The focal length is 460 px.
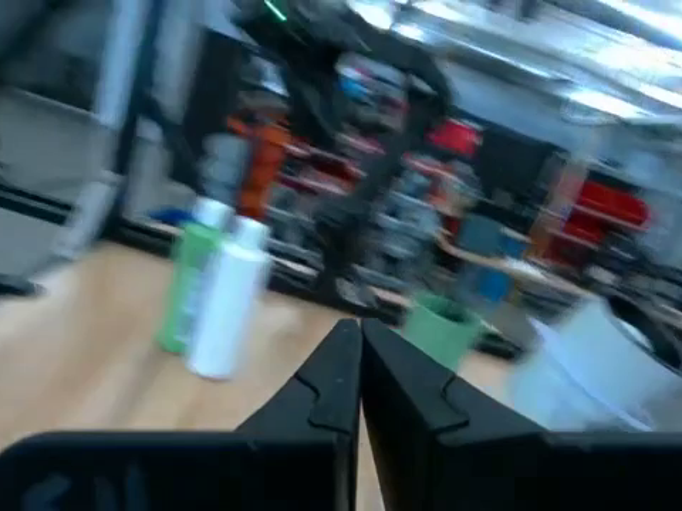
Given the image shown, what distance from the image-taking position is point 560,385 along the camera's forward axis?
0.462 m

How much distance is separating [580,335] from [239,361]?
35.5cm

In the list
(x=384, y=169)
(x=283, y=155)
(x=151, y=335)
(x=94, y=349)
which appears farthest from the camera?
(x=283, y=155)

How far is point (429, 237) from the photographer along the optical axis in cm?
235.2

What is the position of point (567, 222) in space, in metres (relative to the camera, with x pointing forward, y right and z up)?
(3.975, 1.895, 0.280)

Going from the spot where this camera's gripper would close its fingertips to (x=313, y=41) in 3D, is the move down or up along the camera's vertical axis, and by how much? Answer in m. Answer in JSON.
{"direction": "up", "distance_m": 0.247}

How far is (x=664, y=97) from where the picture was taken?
172.90 inches

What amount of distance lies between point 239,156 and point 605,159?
3786 millimetres

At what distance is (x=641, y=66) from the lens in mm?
4292

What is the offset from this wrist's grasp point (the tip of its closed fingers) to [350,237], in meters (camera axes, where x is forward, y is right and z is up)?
(0.613, 0.010, 0.047)

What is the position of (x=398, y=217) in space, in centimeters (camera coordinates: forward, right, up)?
(232.9, 28.3, 18.8)

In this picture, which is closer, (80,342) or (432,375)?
(432,375)

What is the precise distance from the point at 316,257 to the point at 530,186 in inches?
169.11

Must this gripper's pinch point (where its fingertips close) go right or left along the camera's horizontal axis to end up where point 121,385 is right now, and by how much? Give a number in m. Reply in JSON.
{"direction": "left", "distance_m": 0.205}

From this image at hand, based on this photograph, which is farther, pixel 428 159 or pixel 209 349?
pixel 428 159

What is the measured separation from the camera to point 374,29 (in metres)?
0.629

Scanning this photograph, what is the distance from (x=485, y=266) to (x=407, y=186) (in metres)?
0.552

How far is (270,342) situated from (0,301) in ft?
0.992

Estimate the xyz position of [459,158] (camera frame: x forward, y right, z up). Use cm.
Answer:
(233.6, 58.7, 48.5)

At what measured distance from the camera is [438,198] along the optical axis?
2382 mm

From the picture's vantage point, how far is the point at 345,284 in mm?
796

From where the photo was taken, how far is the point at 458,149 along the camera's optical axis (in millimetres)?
2319

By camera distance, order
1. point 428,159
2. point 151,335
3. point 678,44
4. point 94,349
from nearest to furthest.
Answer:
point 94,349 → point 151,335 → point 428,159 → point 678,44

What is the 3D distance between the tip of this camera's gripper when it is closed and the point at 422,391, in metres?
0.041

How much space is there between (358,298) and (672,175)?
5044mm

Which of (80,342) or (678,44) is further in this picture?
(678,44)

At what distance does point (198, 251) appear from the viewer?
44.5 cm
